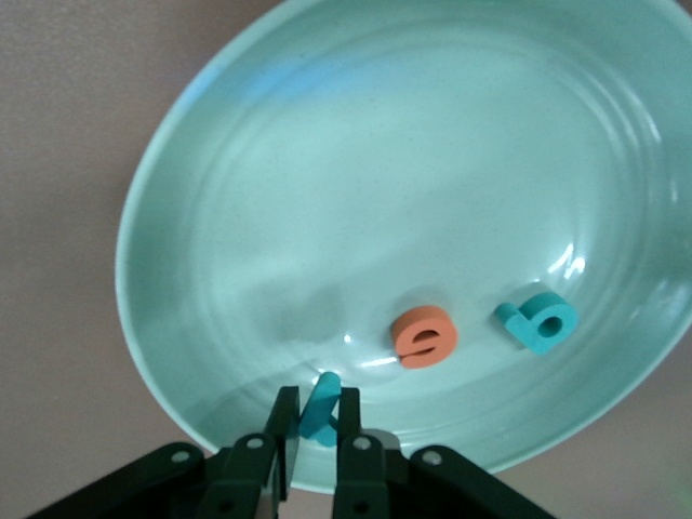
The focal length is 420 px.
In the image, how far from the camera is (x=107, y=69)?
0.114 meters

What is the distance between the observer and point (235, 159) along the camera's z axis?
0.397 feet

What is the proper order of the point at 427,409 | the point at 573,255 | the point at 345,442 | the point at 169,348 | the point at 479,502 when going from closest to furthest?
1. the point at 479,502
2. the point at 345,442
3. the point at 169,348
4. the point at 573,255
5. the point at 427,409

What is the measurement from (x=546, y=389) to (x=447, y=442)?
0.051 metres

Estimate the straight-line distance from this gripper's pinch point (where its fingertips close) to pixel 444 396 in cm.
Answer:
6.0

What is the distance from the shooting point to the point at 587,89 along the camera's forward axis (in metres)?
0.124

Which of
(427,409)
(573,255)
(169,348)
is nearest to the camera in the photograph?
(169,348)

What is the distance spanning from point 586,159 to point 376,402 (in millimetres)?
127

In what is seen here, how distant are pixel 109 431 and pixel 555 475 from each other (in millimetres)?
249

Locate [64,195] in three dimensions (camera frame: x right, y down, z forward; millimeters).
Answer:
(-89, -21, 130)

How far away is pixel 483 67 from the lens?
0.120 metres

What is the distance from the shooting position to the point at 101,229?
0.137m

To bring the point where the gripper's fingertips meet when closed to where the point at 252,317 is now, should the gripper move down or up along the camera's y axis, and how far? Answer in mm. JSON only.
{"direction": "up", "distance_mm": 39}

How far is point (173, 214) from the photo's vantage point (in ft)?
0.390

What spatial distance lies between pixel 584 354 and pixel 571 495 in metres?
0.150

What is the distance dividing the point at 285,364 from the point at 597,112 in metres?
0.140

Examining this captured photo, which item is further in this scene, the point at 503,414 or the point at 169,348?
the point at 503,414

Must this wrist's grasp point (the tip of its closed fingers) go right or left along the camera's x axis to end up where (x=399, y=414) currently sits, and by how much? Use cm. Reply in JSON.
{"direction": "right", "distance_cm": 3.4}

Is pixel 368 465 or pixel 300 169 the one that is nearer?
pixel 368 465

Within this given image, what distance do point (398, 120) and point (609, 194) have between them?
0.269 ft

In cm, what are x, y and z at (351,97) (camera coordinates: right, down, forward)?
(0.1, -4.7, 12.0)

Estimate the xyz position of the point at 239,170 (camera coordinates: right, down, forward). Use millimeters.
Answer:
(-32, -27, 124)

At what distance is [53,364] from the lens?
163mm

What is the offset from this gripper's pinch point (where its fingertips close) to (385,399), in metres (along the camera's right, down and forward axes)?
(0.027, 0.002, 0.021)

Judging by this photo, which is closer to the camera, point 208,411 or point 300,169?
point 300,169

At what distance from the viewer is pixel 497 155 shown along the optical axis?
136 mm

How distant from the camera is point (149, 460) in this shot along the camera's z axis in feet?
0.359
